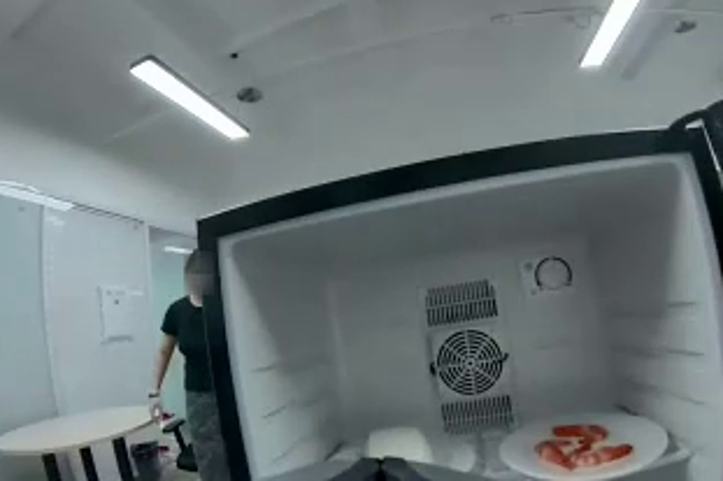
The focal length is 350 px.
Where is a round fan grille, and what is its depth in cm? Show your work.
Pixel: (468, 363)
Endpoints: (446, 339), (492, 385)
Size in the image = √((492 − 446)² + (385 − 339)²) = 65 px
True size ≈ 8.5 cm
Distance = focal length × true size / size in the image = 350 × 8.5 / 65 = 45.8 cm
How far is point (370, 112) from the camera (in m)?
3.577
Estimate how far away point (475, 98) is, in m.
3.381
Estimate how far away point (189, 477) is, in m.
2.475
